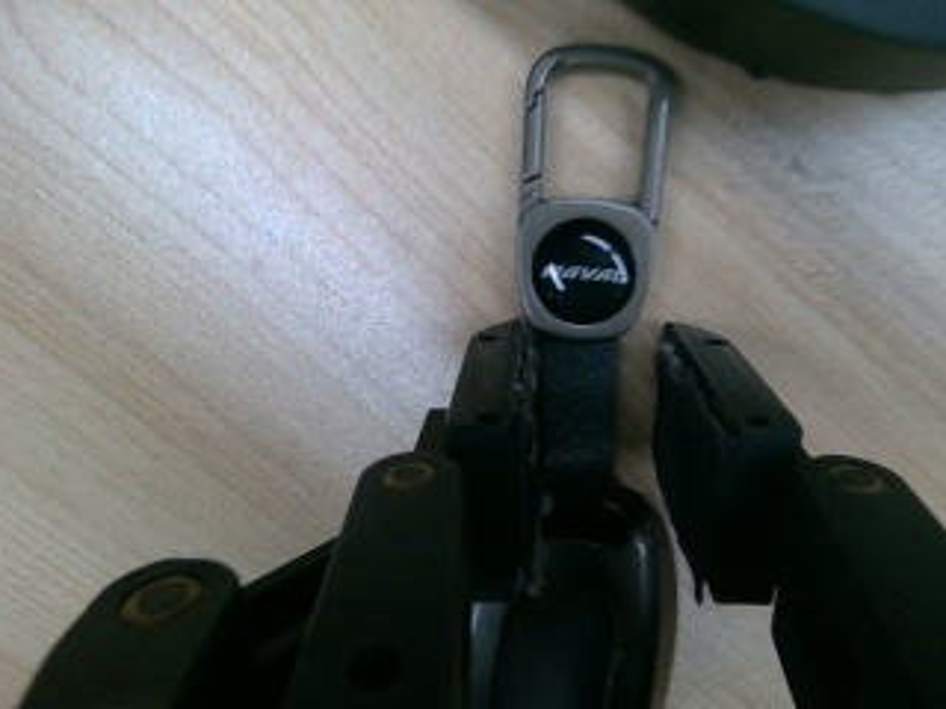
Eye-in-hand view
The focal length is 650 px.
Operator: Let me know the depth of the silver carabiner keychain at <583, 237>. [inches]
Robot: Estimated at 3.3 inches.
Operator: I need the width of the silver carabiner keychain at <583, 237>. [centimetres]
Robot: Looks like 2.1 centimetres.
